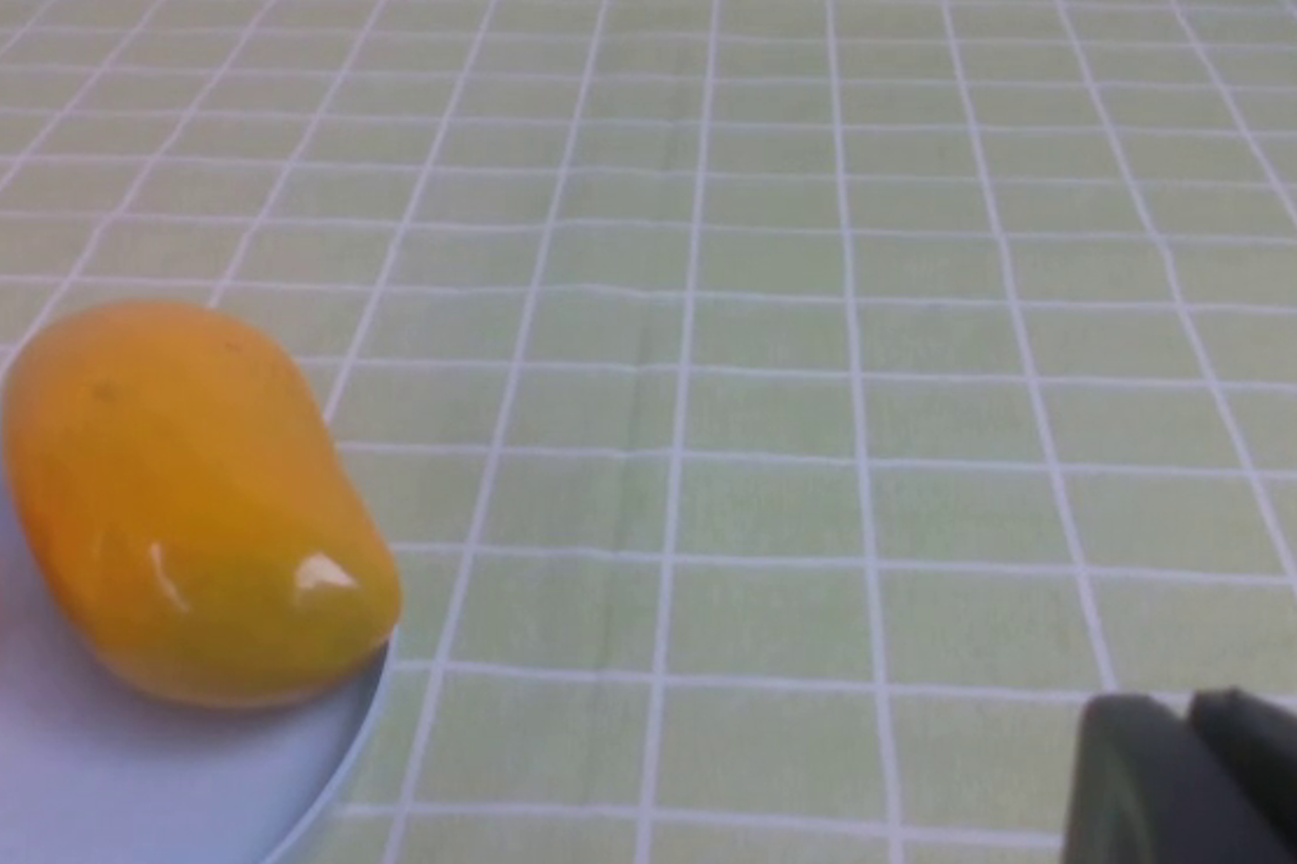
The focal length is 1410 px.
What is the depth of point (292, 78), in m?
0.574
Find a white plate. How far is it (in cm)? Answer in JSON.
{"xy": [98, 827], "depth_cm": 28.4}
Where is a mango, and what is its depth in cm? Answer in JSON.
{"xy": [213, 553], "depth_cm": 27.8}
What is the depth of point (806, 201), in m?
0.489
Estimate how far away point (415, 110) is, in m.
0.549
